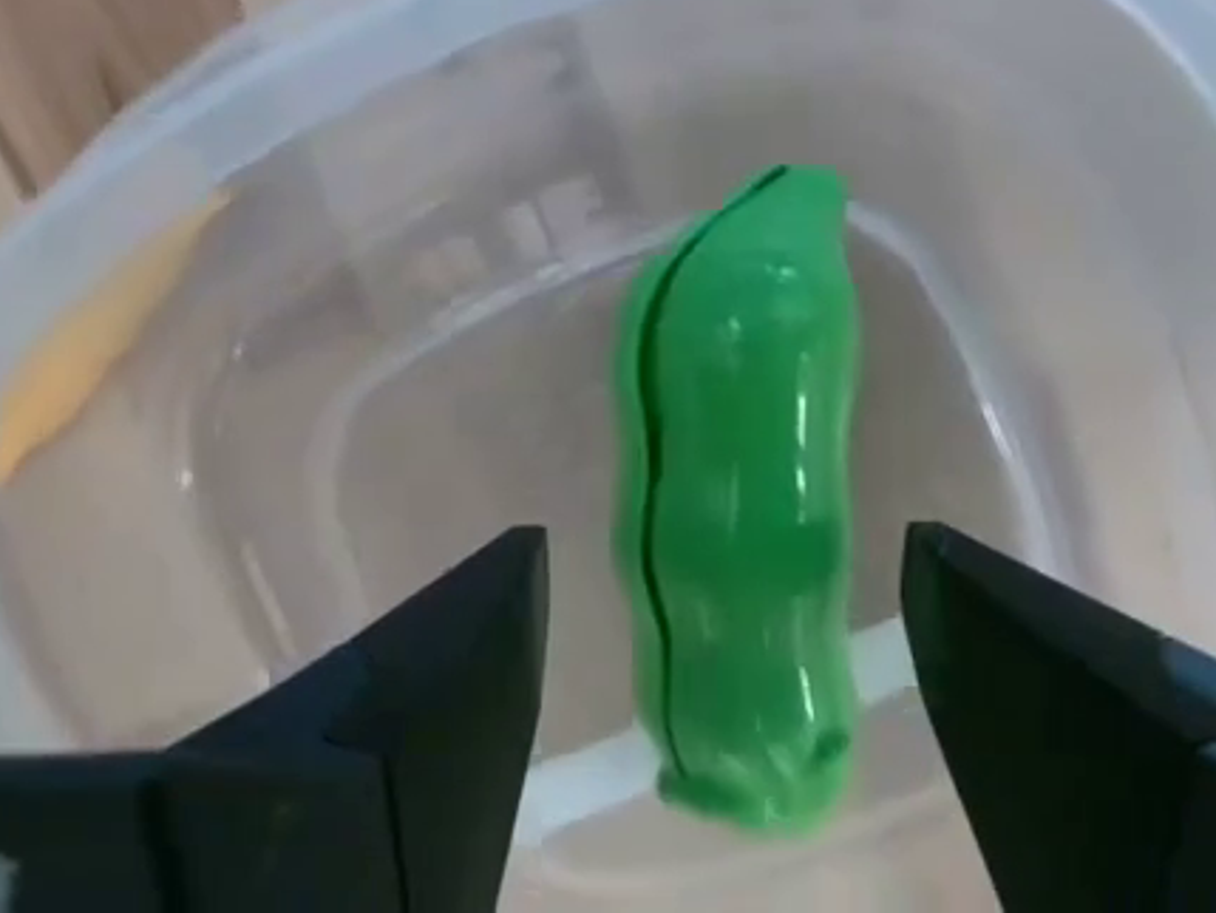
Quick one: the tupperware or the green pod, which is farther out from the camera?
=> The tupperware.
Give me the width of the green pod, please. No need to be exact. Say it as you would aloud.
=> One inch.
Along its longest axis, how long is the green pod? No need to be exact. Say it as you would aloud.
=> Three inches.
